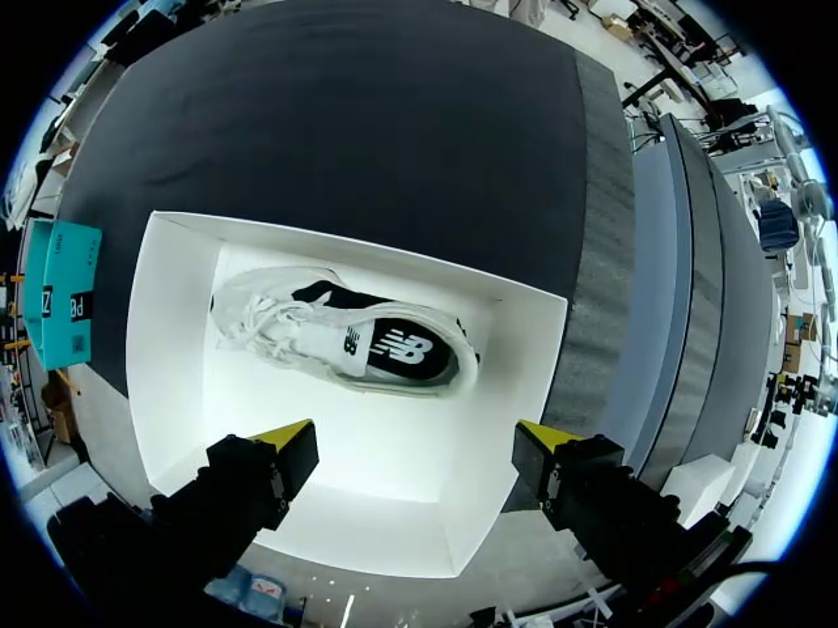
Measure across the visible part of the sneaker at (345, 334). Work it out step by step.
Actual size ~ 8.3 cm
Edges: (331, 381), (358, 293)
Size in pixels = sqrt((358 - 331)**2 + (381 - 293)**2) = 92 px
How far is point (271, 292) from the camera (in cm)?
24.5
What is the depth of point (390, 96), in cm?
29.9
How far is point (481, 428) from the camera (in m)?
0.287
